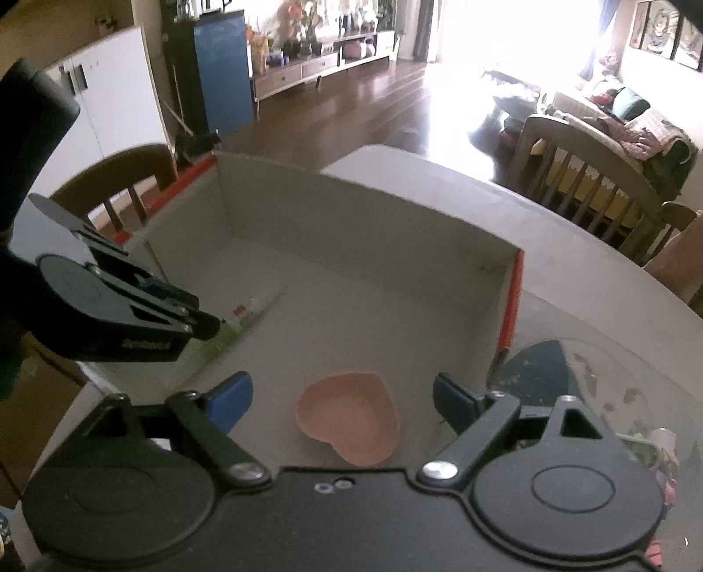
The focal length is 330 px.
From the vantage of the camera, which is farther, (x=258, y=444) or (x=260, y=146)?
(x=260, y=146)

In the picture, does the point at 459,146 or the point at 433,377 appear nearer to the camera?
the point at 433,377

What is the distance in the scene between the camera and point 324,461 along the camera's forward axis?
0.230 m

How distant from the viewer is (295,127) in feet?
6.876

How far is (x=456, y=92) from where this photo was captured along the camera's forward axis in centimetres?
280.2

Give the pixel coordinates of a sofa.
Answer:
[615,115]

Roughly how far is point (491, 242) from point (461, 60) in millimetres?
4883

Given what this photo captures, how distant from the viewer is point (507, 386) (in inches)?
10.59

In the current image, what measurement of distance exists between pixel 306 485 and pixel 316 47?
3.175m

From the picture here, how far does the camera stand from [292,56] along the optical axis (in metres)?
2.239

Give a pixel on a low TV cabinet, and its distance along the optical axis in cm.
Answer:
(317, 71), 238.1 cm

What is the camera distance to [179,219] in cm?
27.2

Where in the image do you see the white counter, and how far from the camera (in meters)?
(592, 281), 0.348 meters

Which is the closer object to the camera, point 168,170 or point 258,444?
point 258,444

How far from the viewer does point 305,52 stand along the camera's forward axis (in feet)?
7.338

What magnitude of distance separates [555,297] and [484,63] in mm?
3133

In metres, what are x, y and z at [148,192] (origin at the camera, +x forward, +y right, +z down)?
(1.513, -1.083, -0.609)

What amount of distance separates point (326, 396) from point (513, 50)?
4.811m

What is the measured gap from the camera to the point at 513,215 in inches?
16.15

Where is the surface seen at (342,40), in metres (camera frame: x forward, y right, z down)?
(2.602, -0.032, -2.689)
